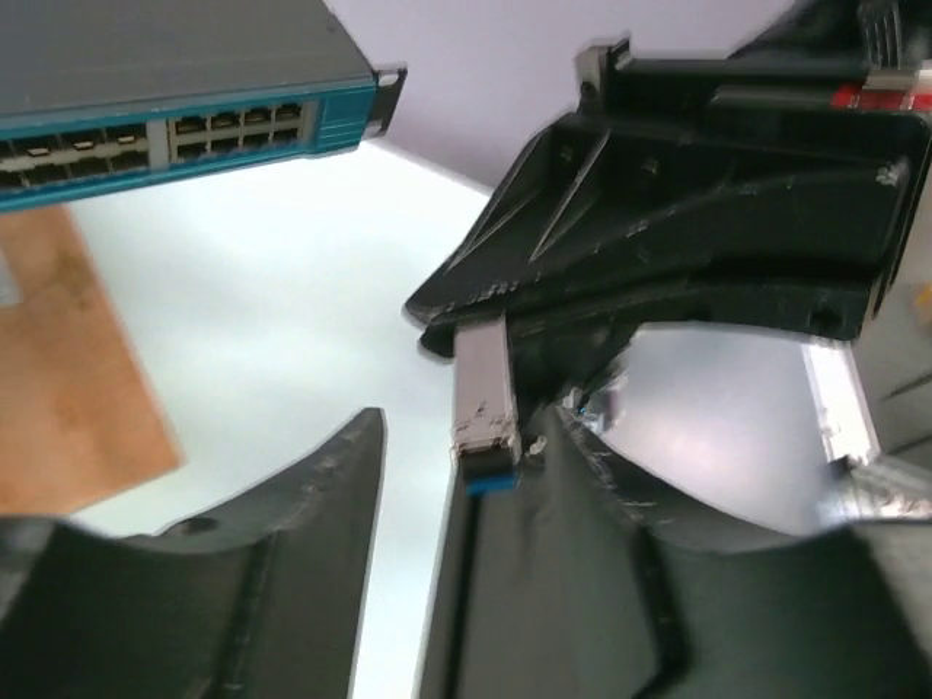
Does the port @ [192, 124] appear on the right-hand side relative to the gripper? No
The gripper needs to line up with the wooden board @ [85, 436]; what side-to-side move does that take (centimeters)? Left by 28.2 cm
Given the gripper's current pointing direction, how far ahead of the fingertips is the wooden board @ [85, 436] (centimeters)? About 13.7 cm
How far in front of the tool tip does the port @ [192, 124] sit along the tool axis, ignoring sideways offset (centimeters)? About 13.4 cm
